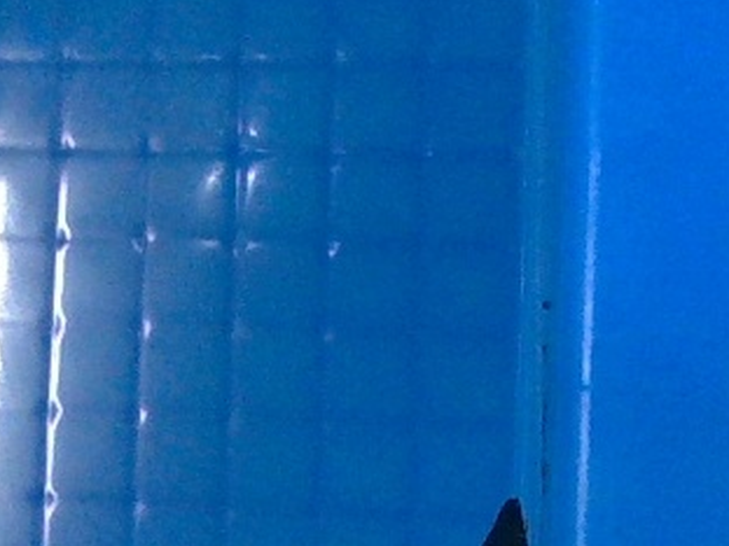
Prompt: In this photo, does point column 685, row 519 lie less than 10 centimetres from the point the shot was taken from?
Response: Yep

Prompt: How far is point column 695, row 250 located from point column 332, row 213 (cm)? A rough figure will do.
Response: 17 centimetres

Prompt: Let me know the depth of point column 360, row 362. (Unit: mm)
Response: 221 millimetres

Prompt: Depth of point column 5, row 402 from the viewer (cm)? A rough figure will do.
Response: 23 centimetres

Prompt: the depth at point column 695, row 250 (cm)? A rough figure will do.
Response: 6 centimetres

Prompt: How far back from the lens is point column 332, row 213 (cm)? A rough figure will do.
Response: 22 centimetres

